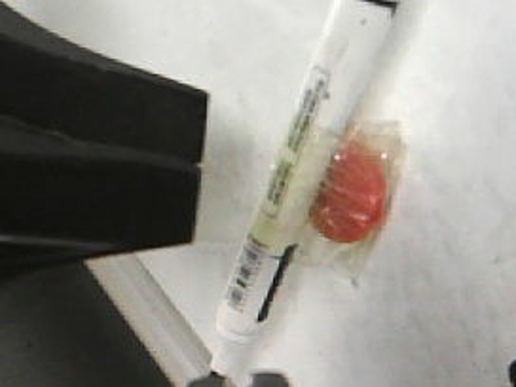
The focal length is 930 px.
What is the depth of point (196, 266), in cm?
32.1
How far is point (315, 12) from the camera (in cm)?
27.3
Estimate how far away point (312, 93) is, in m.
0.24
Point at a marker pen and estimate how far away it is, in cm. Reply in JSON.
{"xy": [351, 38], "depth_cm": 23.3}
